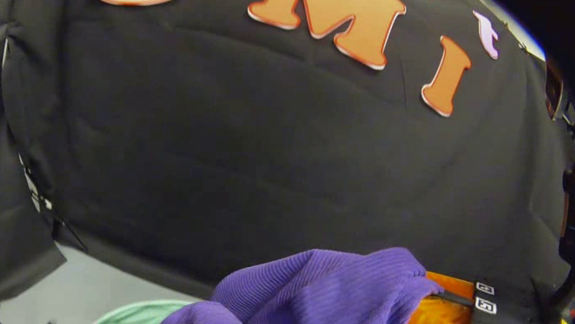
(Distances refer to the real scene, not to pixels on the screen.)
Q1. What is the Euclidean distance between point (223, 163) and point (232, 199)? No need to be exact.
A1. 5 in.

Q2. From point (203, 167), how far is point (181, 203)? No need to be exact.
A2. 5 in.

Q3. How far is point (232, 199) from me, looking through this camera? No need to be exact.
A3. 27 in.

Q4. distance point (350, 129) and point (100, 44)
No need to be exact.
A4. 27 in.

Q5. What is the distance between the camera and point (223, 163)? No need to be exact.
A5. 25 in.

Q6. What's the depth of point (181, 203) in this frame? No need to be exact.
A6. 26 in.

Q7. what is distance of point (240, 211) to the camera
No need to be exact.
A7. 27 in.

